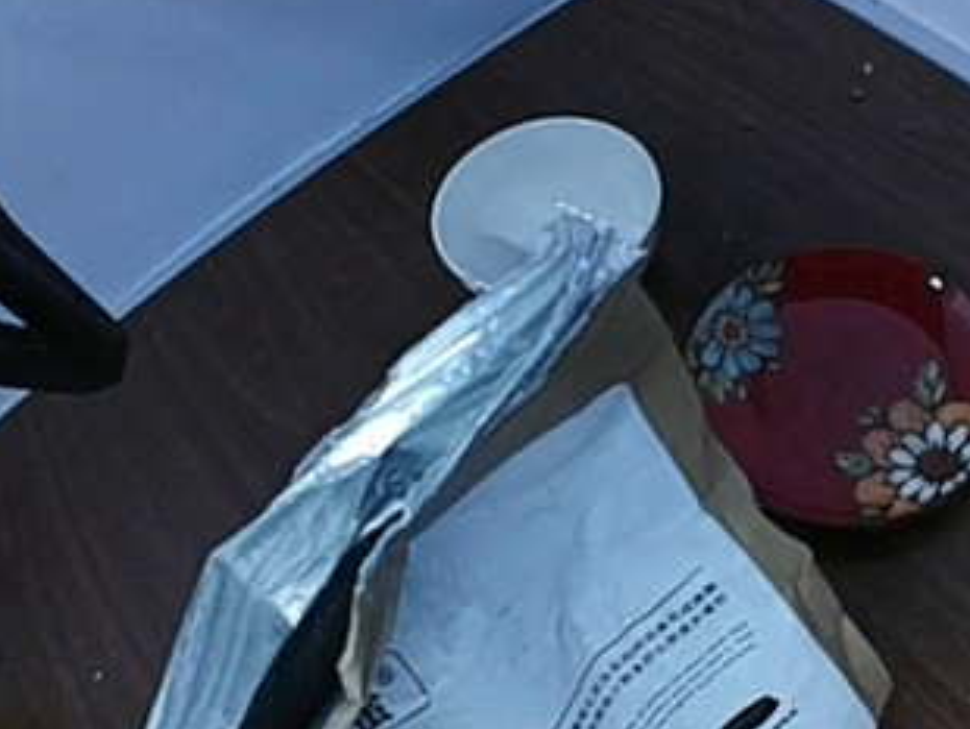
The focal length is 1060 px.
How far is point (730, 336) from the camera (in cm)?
53.1
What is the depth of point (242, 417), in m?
0.561
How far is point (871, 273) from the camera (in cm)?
53.4
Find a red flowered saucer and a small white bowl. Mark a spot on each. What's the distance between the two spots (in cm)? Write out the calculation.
Red flowered saucer: pixel (849, 370), depth: about 51.6 cm
Small white bowl: pixel (549, 167), depth: about 56.6 cm
Offset in the image plane: about 18.7 cm
Depth offset = 56.6 - 51.6 = 5.0 cm
Distance = sqrt(offset in the image plane^2 + depth offset^2) = sqrt(18.7^2 + 5.0^2) = 19.4 cm
